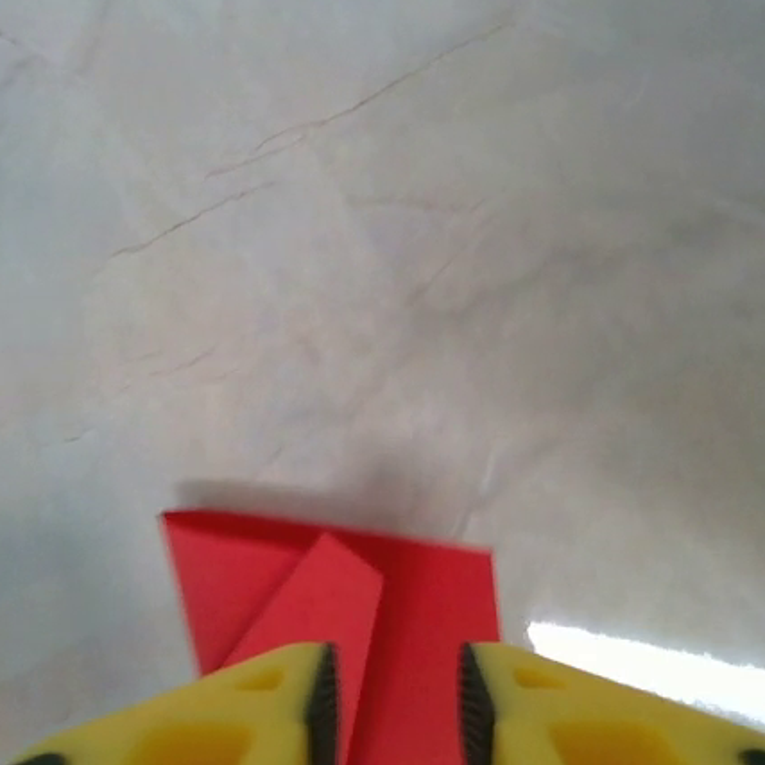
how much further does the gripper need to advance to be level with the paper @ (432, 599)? ~42mm
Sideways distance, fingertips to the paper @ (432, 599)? 7mm right
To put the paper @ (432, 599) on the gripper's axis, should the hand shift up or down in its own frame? down
